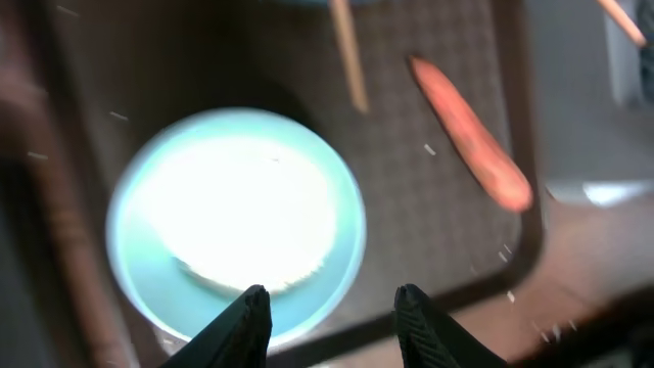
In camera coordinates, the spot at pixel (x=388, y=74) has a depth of 222 mm.
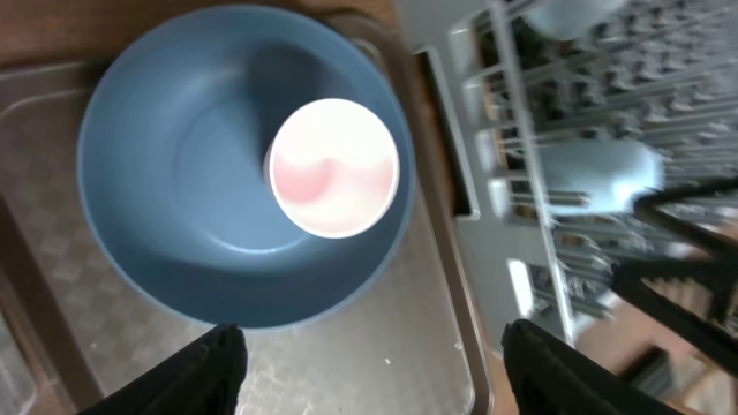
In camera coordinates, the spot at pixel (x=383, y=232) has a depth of 281 mm.
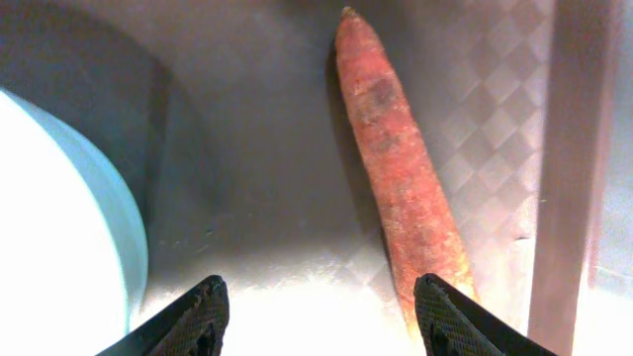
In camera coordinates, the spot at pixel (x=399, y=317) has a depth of 128 mm.
